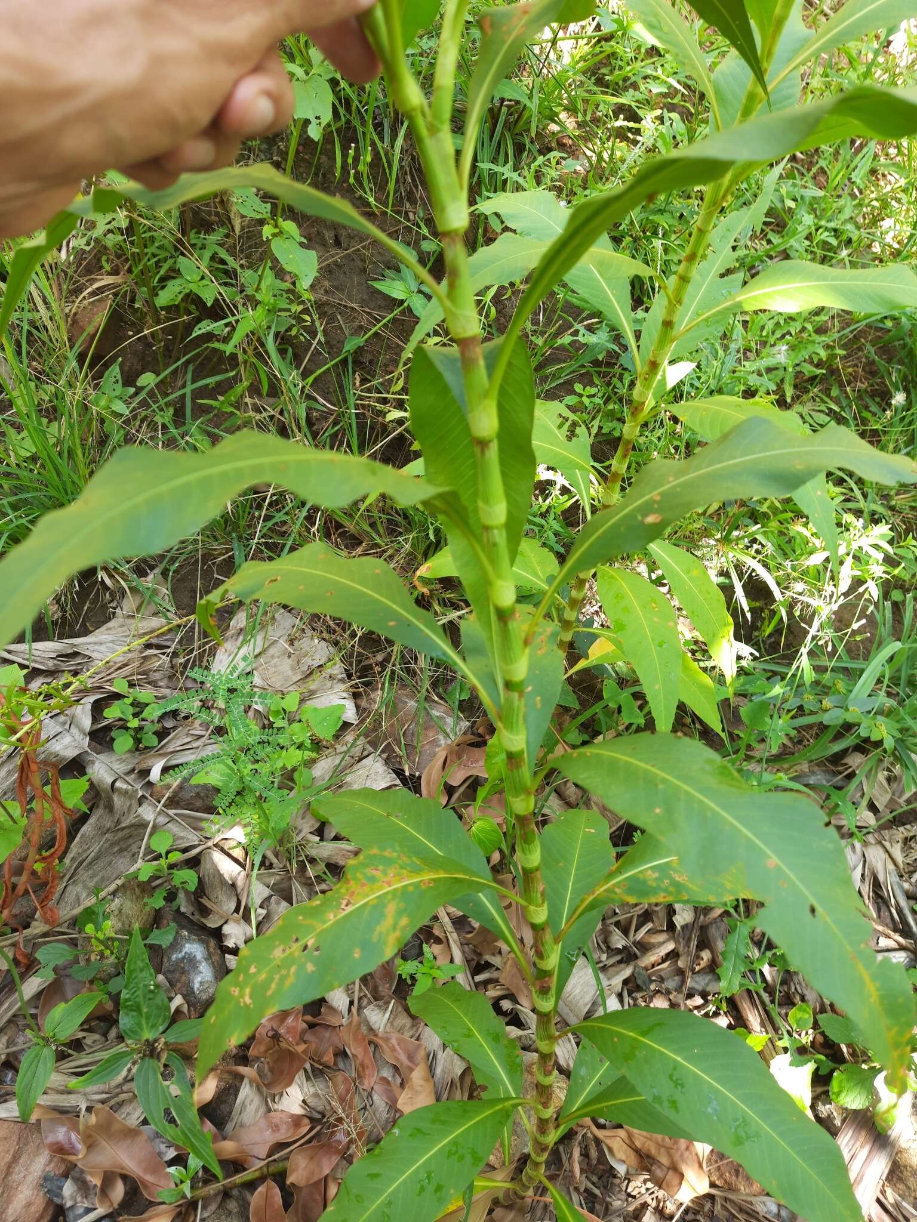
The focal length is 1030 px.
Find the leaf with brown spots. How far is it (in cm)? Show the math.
Location: (332, 941)
Edge pixels: (202, 1031), (451, 860)
Span in pixels = √((451 - 202)² + (1031 - 860)²) = 302 px
Real span ≈ 15.1 cm
Distance from the camera = focal length · real span / span in pixels = 1030 · 15.1 / 302 = 51.5 cm
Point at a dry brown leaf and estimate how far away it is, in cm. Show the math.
Location: (658, 1159)
Edge pixels: (584, 1122), (709, 1185)
Span in pixels = √((709 - 584)² + (1185 - 1122)²) = 140 px
Real span ≈ 10.1 cm
Distance from the camera = focal length · real span / span in pixels = 1030 · 10.1 / 140 = 74.3 cm
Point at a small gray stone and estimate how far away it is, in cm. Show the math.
Location: (193, 964)
Edge pixels: (180, 913), (199, 1017)
Span in pixels = √((199 - 180)² + (1017 - 913)²) = 106 px
Real span ≈ 8.1 cm
Distance from the camera = focal length · real span / span in pixels = 1030 · 8.1 / 106 = 78.7 cm
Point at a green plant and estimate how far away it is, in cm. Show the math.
Location: (154, 1058)
Edge pixels: (135, 929), (220, 1178)
Span in pixels = √((220 - 135)² + (1178 - 929)²) = 263 px
Real span ≈ 18.6 cm
Distance from the camera = focal length · real span / span in pixels = 1030 · 18.6 / 263 = 72.8 cm
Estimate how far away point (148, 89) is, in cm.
44.2
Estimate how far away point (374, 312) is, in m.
1.06
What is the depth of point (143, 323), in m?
1.05
